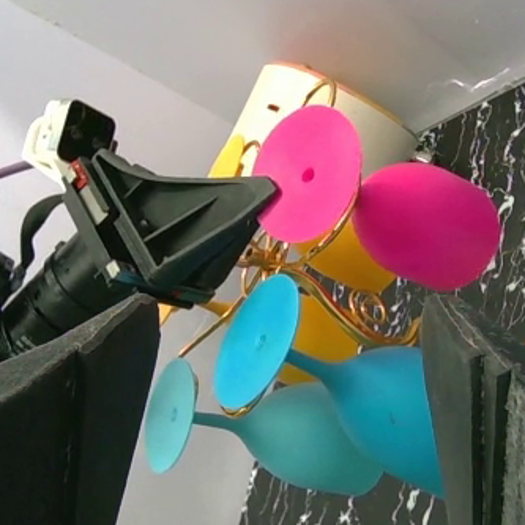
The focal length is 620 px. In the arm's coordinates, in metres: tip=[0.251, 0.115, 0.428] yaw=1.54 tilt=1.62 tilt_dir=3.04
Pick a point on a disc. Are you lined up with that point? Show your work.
Disc: pixel (312, 155)
Going straight down, the gripper lands: right of the image
Offset right in the image: about -0.063 m
Offset up in the image: about 0.167 m
Image right, in the arm's axes = (cos(yaw), sin(yaw)) = (cos(1.54), sin(1.54)) = (0.031, 1.000)
Image up, in the arm's axes = (-sin(yaw), cos(yaw)) = (-1.000, 0.031)
Move = offset right * image right + offset up * image up = -0.063 * (0.031, 1.000) + 0.167 * (-1.000, 0.031) = (-0.169, -0.058) m
Target = tip + move = (0.251, 0.115) + (-0.169, -0.058) = (0.082, 0.057) m
Distance to move = sqrt((-0.169)^2 + (-0.058)^2) = 0.179 m
Lined up (within 0.02 m)? 0.179 >= 0.02, so no
